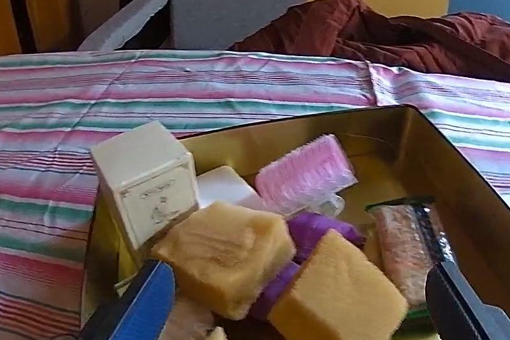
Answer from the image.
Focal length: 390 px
Q1. Moving the white box @ (143, 167) toward the pink roller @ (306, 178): is that a move to the left or to the right in this view?
A1. right

Q2. If the pink roller stays put, does the yellow sponge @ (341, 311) need a nudge closer to the camera or farther from the camera to meet it?
A2. farther

Q3. Please say whether the yellow sponge appears left or right of the white box @ (143, 167) in the photo.
A3. right

Q4. Given a 0.09 m finger opening, is the pink roller narrow enough?
A4. yes

